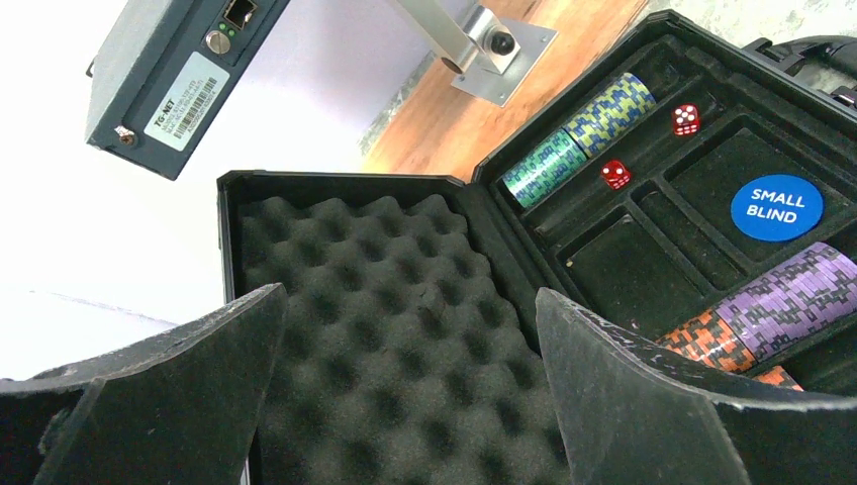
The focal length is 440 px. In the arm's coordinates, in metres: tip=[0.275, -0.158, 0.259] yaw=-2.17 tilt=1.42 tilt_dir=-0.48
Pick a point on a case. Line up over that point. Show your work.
Case: at (653, 245)
Where the gripper would land: (609, 395)
Error right in the picture: about 0.053 m
Error up in the picture: about 0.107 m
Picture right, in the arm's axes = (cos(yaw), sin(yaw)) = (cos(-2.17), sin(-2.17)) = (-0.564, -0.826)
Picture up, in the arm's axes = (-sin(yaw), cos(yaw)) = (0.826, -0.564)
Move = error right * picture right + error up * picture up = 0.053 * (-0.564, -0.826) + 0.107 * (0.826, -0.564) = (0.058, -0.104) m
New position = tip + move = (0.275, -0.158) + (0.058, -0.104) = (0.333, -0.262) m
Distance to move = sqrt(0.058^2 + (-0.104)^2) = 0.119 m
Lined up to begin with (within 0.02 m)? 0.119 >= 0.02, so no
